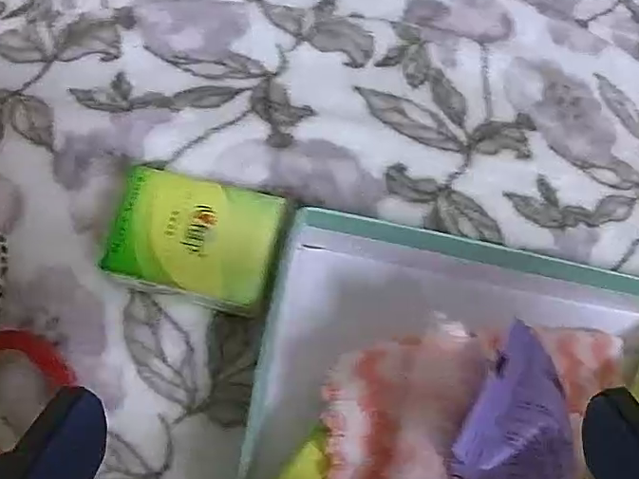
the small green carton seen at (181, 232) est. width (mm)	63
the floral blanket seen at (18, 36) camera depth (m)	0.252
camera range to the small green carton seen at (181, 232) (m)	0.214
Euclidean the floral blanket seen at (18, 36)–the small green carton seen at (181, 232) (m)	0.149
